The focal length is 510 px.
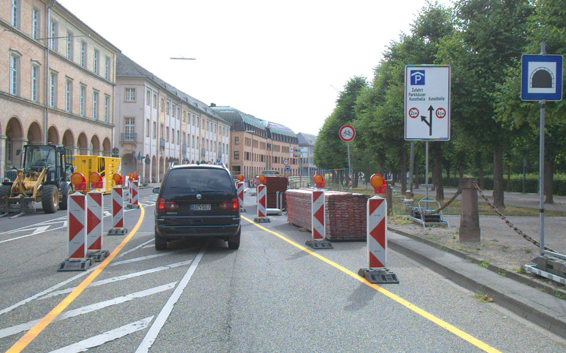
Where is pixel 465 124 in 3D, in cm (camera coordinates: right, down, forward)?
(762, -206, 2116)

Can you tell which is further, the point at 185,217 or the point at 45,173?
the point at 45,173

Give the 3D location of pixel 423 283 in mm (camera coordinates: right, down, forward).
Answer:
(2023, 1464, 7317)

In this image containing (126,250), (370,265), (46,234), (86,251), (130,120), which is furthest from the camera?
(130,120)

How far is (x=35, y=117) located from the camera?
36328mm

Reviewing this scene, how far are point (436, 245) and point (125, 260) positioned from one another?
19.4ft

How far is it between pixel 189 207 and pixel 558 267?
20.3 feet

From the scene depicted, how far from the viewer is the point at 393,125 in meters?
27.6

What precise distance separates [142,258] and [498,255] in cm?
628

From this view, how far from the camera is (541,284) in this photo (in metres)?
6.42

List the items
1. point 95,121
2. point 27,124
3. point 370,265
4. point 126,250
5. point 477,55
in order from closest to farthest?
1. point 370,265
2. point 126,250
3. point 477,55
4. point 27,124
5. point 95,121

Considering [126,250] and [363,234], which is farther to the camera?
[363,234]

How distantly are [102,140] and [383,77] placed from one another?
29.6 meters

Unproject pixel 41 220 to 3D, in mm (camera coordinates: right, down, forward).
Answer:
(-8097, 1405, 17255)

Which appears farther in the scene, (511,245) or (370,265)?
(511,245)

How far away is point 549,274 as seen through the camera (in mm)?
6455

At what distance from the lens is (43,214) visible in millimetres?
19492

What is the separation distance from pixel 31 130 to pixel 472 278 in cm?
3764

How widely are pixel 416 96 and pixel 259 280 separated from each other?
8611 millimetres

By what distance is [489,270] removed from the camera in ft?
24.8

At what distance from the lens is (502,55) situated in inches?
806

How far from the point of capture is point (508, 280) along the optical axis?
6778 mm

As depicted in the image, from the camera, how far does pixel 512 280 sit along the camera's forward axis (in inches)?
269
